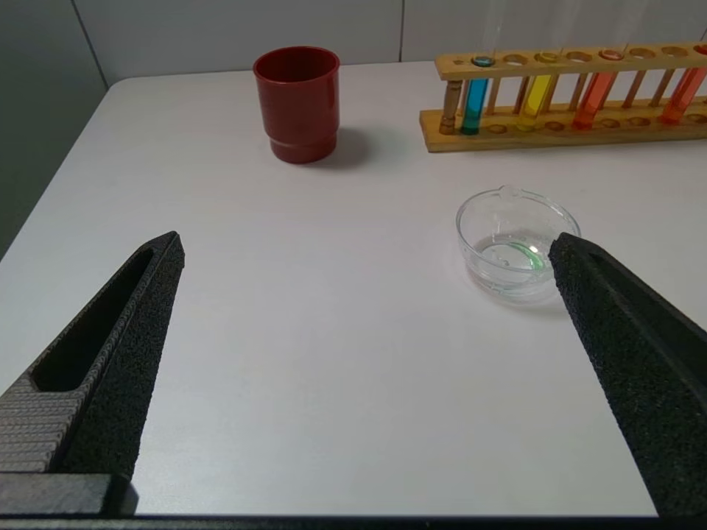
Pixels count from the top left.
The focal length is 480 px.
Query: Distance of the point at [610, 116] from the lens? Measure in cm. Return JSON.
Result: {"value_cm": 51.4}
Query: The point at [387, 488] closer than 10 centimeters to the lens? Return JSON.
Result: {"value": false}
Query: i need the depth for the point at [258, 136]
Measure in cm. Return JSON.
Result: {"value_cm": 52.2}
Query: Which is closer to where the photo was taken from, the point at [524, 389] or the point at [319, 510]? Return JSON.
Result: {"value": "point at [319, 510]"}
